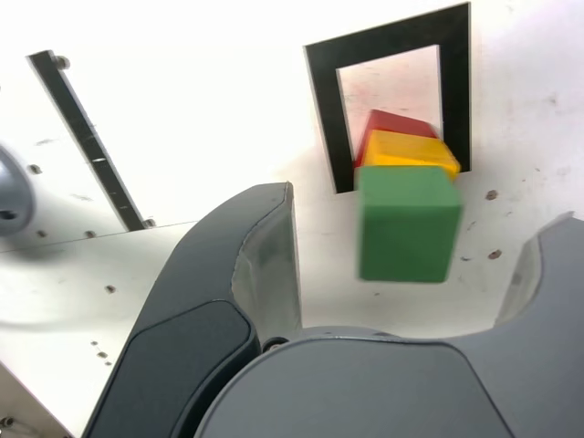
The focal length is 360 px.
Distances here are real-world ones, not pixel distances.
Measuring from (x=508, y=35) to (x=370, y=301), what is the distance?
0.745 feet

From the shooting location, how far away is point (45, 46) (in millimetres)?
243

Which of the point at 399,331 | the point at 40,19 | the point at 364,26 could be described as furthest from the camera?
the point at 399,331

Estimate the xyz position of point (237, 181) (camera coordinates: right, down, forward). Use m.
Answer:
(-0.040, -0.030, 0.279)

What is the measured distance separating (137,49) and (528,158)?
27.5 cm

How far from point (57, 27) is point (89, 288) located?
0.24m

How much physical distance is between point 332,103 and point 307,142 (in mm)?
32

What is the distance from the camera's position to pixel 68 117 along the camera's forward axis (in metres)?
0.27

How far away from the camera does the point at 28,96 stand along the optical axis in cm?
26.3

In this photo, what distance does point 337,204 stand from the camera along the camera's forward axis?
27.9 cm

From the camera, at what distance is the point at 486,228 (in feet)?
0.90

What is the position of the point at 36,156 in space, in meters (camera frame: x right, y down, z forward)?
(-0.207, -0.052, 0.290)

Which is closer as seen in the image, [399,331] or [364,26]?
[364,26]

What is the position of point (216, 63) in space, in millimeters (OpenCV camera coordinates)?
(-48, -103, 235)

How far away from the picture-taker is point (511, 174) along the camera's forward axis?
0.25m

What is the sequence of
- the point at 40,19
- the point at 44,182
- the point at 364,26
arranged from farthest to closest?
the point at 44,182 > the point at 40,19 > the point at 364,26

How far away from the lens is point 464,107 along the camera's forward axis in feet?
0.75

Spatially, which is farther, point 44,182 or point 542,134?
point 44,182

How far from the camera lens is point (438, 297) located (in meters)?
0.32

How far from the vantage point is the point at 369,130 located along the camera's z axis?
0.23 meters

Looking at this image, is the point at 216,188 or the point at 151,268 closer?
the point at 216,188

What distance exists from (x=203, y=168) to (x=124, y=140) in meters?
0.06

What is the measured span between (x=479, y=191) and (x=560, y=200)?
5.8cm
